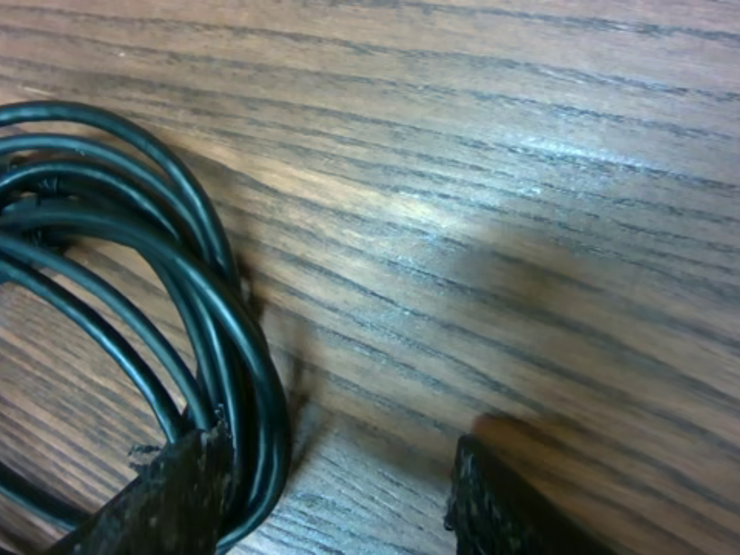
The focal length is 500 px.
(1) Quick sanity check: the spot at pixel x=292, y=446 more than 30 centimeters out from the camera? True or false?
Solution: false
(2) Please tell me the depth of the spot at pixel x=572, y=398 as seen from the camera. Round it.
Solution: 10 centimeters or so.
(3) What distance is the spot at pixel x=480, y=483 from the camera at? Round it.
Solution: 8 centimeters, roughly.
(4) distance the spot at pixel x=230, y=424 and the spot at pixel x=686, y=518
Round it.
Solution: Close to 9 centimeters.
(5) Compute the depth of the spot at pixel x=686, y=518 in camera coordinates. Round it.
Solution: Somewhere near 10 centimeters.
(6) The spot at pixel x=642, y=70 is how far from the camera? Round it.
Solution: The depth is 10 centimeters.
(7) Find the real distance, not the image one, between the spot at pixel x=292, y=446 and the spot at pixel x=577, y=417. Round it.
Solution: I'd say 6 centimeters.
